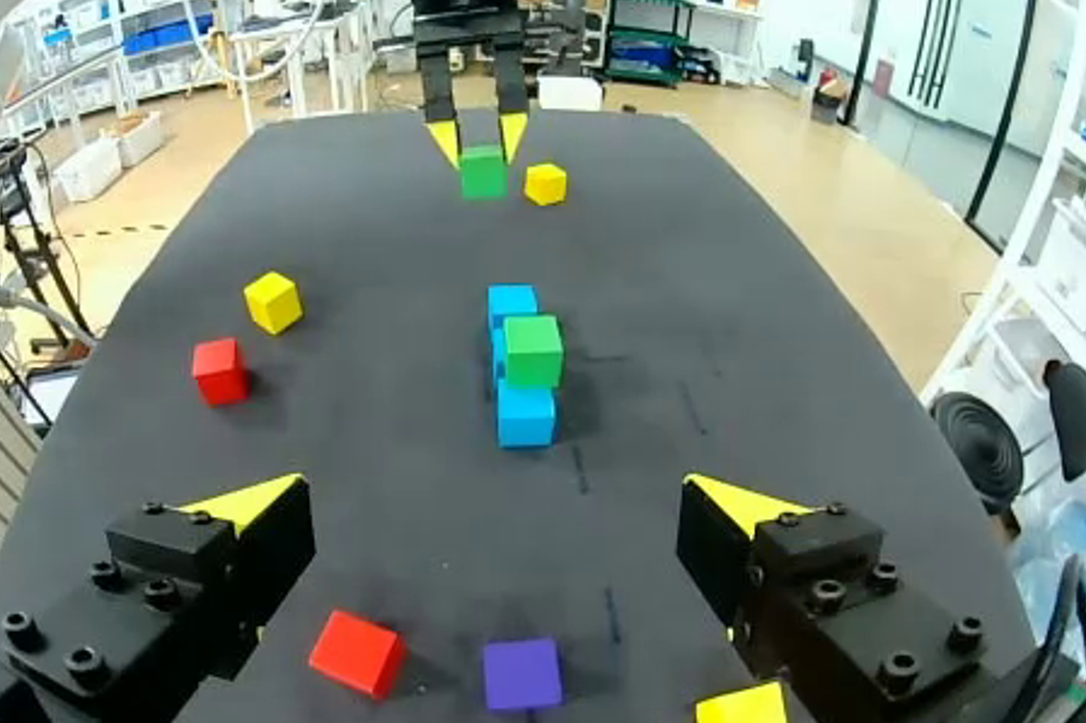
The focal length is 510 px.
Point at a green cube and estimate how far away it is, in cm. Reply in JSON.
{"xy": [533, 339], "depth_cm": 27.9}
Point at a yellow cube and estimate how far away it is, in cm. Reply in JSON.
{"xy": [274, 308], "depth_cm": 34.7}
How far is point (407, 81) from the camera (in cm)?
348.6
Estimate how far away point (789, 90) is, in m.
3.947
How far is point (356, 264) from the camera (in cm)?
42.9
